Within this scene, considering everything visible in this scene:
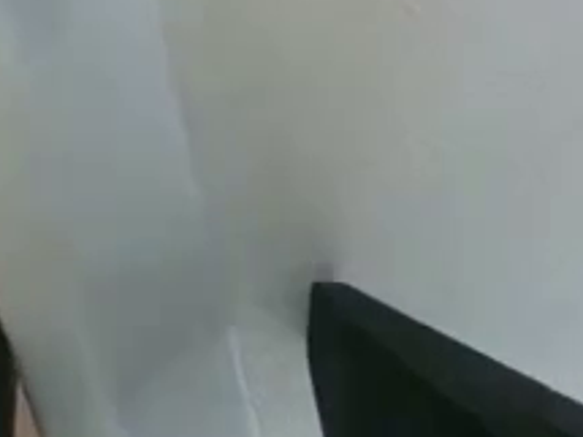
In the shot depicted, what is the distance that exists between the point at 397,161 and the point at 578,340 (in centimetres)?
3.4

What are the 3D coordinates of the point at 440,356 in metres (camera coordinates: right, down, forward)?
(0.013, 0.013, 0.089)

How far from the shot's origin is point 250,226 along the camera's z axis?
0.111 m

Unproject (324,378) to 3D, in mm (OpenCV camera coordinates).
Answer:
(3, 18, 105)

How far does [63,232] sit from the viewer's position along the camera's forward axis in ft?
0.352

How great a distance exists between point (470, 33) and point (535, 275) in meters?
0.032

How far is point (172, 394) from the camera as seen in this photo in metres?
0.119

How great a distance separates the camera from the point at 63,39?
99mm

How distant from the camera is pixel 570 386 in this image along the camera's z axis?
12.5 centimetres

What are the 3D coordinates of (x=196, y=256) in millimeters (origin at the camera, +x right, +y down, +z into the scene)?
(-12, 5, 111)

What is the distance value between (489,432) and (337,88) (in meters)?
0.045

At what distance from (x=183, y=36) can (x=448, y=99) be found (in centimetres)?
3.1

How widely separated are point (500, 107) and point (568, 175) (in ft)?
0.039

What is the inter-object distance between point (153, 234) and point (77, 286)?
1.2 cm

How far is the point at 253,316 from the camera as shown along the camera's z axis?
11.6 cm

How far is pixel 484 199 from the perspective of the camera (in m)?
0.112

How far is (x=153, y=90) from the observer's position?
0.336 ft

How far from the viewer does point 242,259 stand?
0.112 metres
